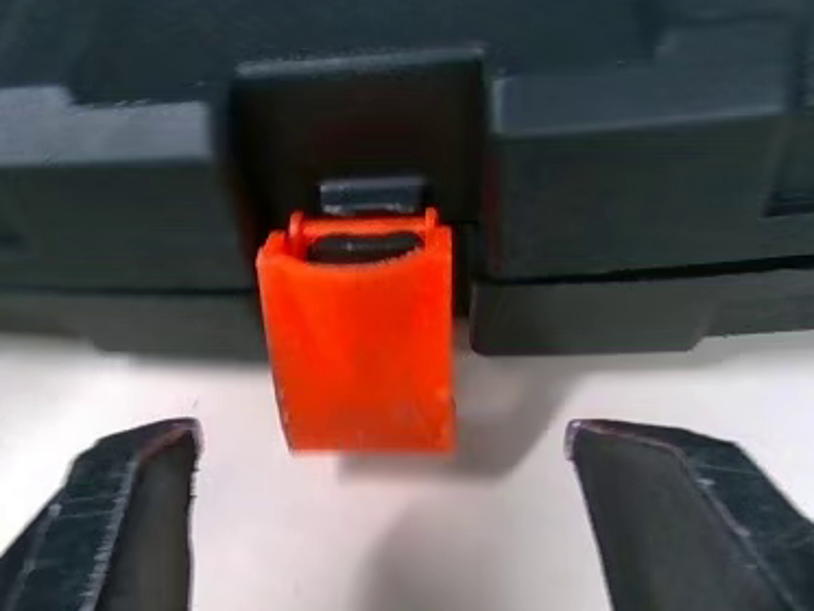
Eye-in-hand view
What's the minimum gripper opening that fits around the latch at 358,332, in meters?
0.027
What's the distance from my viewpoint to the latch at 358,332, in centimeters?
12.2
